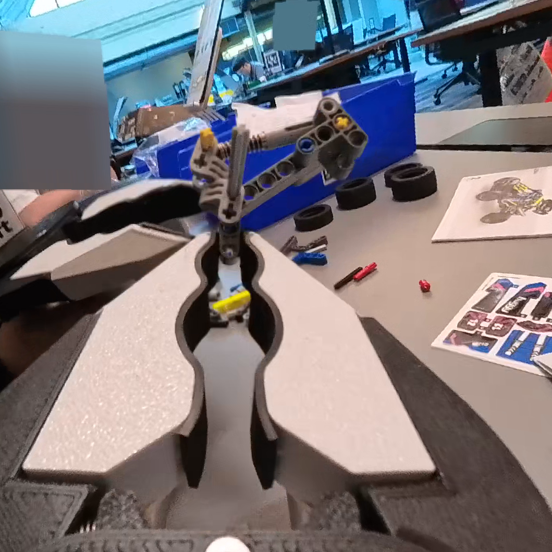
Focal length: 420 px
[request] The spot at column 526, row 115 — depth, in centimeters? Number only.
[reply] 59.4
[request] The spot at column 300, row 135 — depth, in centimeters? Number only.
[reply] 15.6
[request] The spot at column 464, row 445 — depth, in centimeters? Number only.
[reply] 7.2
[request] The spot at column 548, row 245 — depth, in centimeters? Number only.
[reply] 30.9
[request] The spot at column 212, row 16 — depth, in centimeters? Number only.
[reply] 127.1
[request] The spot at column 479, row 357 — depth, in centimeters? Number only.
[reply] 23.4
